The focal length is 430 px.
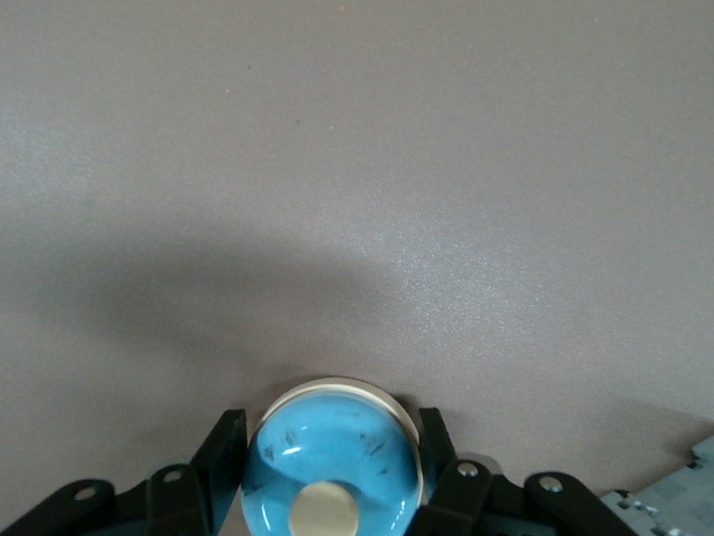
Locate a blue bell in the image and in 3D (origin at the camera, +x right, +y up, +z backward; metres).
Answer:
(340, 452), at (-0.006, -0.055, -0.129)

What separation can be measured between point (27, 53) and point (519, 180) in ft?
0.625

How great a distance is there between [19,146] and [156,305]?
0.077 meters

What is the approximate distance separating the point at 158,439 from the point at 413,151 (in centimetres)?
14.3

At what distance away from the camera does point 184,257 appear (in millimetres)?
159

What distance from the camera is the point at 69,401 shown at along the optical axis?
0.155 meters

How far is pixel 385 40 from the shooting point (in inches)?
6.57

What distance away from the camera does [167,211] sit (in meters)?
0.160

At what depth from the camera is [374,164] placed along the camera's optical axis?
6.50 inches

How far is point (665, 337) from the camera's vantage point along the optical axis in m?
0.171

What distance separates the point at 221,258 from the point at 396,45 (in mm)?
106

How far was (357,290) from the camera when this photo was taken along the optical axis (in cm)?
16.3

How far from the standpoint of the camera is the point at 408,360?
0.164 metres

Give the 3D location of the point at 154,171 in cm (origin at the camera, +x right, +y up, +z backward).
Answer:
(-7.6, 3.7, -16.0)

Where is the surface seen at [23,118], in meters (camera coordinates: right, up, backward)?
(-0.123, 0.055, -0.157)
